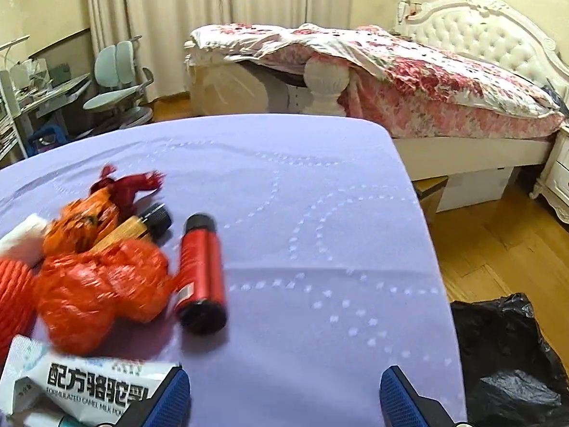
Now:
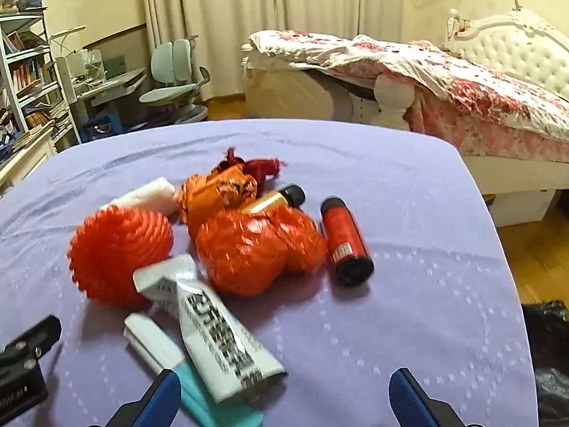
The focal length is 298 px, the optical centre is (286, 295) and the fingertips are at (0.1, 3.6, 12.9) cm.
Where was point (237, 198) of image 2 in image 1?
[90, 232]
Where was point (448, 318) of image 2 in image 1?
[334, 374]
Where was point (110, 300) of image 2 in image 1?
out of view
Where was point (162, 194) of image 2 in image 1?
[31, 234]
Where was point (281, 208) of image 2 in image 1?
[121, 243]
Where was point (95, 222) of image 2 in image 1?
out of view
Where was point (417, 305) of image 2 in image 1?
[290, 357]
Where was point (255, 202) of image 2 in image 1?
[109, 235]
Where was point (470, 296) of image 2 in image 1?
[375, 335]
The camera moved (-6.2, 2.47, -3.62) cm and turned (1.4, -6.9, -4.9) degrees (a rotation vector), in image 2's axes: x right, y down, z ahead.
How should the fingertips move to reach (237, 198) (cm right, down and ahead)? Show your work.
In image 1: (90, 232)
Lens distortion: too large to triangulate
Depth by eye ≈ 19.7 cm
Right of the camera ≈ -3.4 cm
Down from the camera ≈ -6.7 cm
Offset = (right, down, depth) - fingertips = (-3.4, -6.7, 19.7) - (0.1, 3.6, 12.9) = (-3.5, -10.3, 6.8) cm
Would closing now pinch that exact spot? no
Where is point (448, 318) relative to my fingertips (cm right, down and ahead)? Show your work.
In image 1: (334, 374)
Lens distortion: too large to triangulate
Depth by eye ≈ 15.4 cm
Right of the camera ≈ 9.4 cm
Down from the camera ≈ 1.4 cm
Offset = (right, down, depth) - fingertips = (9.4, 1.4, 15.4) - (0.1, 3.6, 12.9) = (9.3, -2.2, 2.5) cm
Would closing now pinch that exact spot? no
